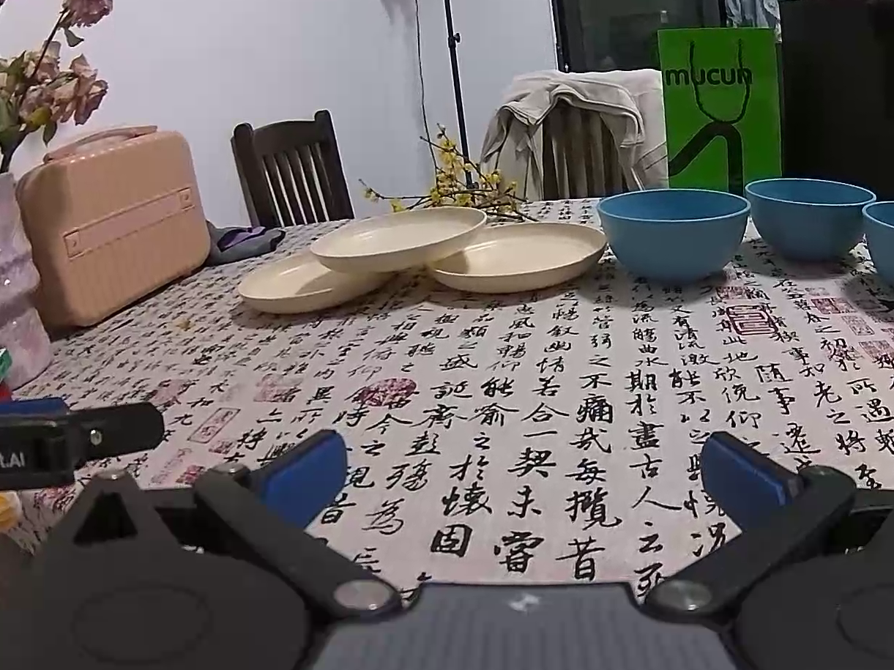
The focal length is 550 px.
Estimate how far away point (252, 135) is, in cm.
108.7
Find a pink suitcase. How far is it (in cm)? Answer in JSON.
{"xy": [111, 209], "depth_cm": 59.5}
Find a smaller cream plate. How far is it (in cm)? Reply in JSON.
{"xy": [518, 252], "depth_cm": 64.1}
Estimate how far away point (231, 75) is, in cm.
105.2
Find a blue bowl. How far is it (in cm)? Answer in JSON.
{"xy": [668, 236], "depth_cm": 45.6}
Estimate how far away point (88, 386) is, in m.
0.421
